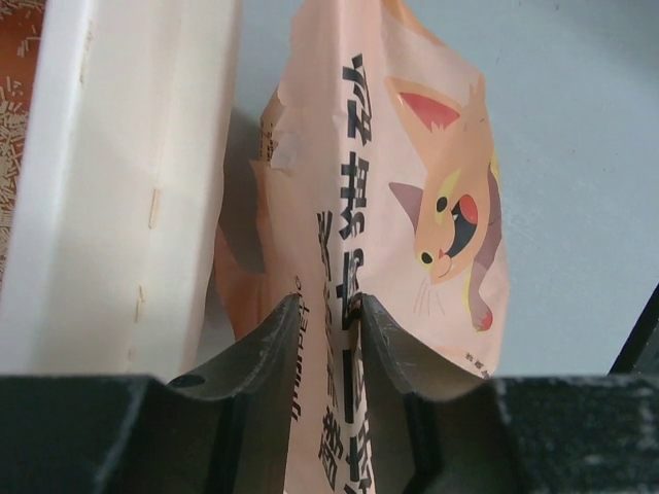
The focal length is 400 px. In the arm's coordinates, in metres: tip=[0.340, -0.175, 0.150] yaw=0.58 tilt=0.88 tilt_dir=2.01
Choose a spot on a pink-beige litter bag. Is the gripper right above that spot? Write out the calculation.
Pink-beige litter bag: at (376, 170)
Where the gripper would land: (328, 298)
Offset right in the image ≈ 0.017 m
Offset up in the image ≈ 0.046 m
Image right, in the arm's axes = (cos(yaw), sin(yaw)) = (cos(0.58), sin(0.58)) = (0.836, 0.548)
Image up, in the arm's axes = (-sin(yaw), cos(yaw)) = (-0.548, 0.836)
Move = offset right · image right + offset up · image up = 0.017 · (0.836, 0.548) + 0.046 · (-0.548, 0.836) = (-0.011, 0.048) m
Goal = tip + move = (0.340, -0.175) + (-0.011, 0.048) = (0.329, -0.127) m
Length of the move = √((-0.011)² + 0.048²) = 0.049 m
Lined up (within 0.02 m)? 0.049 ≥ 0.02, so no
